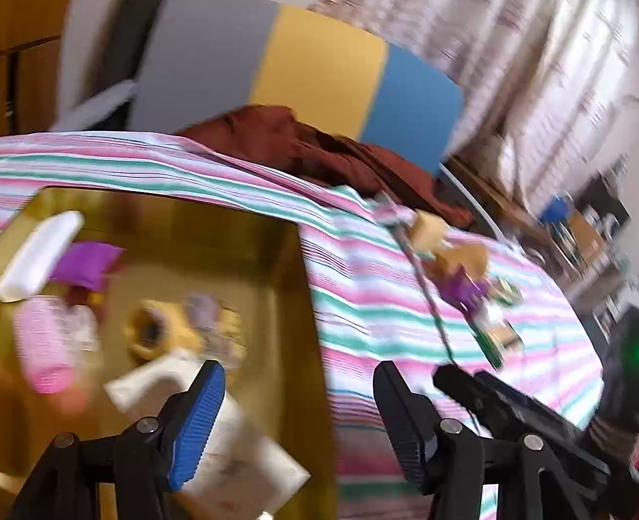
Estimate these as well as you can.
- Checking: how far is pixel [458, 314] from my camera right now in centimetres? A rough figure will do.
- 38 cm.
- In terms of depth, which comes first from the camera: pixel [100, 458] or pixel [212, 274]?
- Pixel [100, 458].
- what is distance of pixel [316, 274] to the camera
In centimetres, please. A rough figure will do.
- 32 cm.
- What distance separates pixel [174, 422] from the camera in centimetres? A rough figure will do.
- 7 cm.
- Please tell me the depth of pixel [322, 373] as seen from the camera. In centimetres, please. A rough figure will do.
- 17 cm.
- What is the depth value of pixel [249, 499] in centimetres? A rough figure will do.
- 10 cm.
